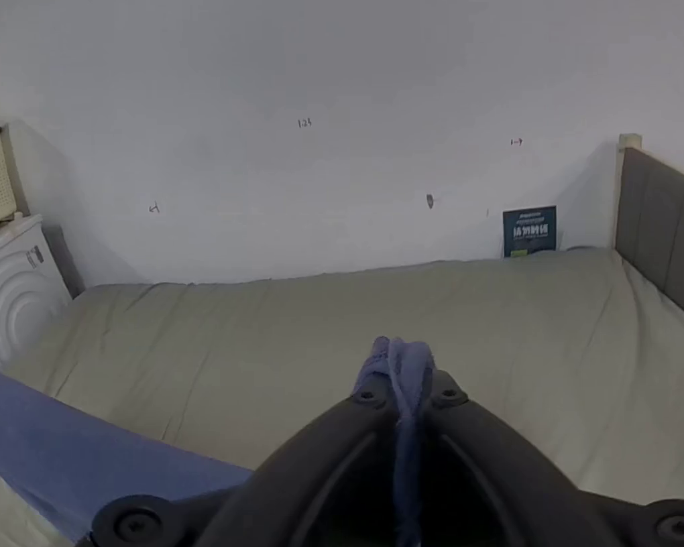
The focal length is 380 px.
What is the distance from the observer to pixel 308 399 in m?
0.763

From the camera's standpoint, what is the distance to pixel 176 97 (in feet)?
3.554

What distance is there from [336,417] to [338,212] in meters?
1.108

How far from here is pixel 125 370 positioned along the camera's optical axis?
93.3 centimetres

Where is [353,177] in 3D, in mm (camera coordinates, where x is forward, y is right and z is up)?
(1112, 31, 285)

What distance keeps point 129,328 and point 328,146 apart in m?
0.850

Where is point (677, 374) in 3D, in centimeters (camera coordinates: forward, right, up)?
(50.1, 59.6, -21.8)

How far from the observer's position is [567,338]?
2.318 ft

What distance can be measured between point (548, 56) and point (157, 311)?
1429mm

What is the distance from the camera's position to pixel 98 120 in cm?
117.6

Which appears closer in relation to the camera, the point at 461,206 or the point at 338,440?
the point at 338,440

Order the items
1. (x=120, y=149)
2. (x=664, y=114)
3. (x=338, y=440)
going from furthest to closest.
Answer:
(x=120, y=149) → (x=664, y=114) → (x=338, y=440)

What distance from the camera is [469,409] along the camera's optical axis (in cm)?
8.8

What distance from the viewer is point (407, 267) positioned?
1.166 metres

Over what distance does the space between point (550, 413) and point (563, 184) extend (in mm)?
741

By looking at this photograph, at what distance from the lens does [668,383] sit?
501mm

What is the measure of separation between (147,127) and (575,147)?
54.84 inches

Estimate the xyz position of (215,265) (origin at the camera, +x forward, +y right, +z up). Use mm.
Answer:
(1364, -464, 21)

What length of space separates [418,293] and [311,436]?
0.953 metres

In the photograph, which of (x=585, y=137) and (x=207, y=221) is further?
(x=207, y=221)

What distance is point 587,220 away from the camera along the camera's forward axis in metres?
1.033

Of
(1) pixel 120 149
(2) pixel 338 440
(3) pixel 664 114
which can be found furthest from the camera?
(1) pixel 120 149

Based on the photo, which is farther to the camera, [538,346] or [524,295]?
[524,295]
